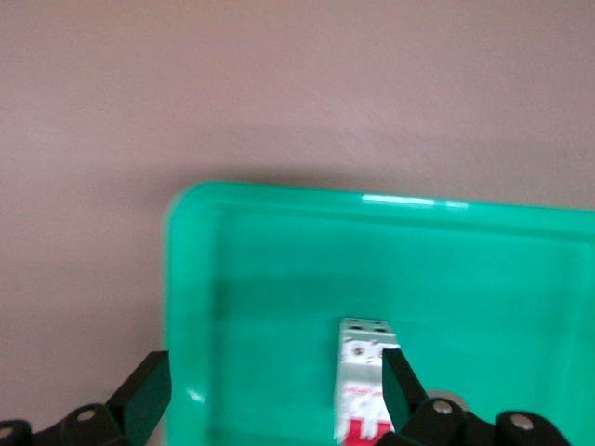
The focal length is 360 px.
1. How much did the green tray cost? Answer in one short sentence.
I can't tell its price from the photo.
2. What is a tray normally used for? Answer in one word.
Holding
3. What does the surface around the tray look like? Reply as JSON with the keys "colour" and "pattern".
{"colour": "pinkish-beige", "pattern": "plain"}
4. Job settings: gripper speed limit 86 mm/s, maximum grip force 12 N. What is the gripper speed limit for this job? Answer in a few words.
86 mm/s
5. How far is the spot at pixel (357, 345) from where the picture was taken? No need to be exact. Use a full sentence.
Along the camera's viewing axis, the spot at pixel (357, 345) is 24 centimeters out.
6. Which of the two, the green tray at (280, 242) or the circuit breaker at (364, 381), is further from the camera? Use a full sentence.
Between the green tray at (280, 242) and the circuit breaker at (364, 381), the one lying at greater depth is the green tray.
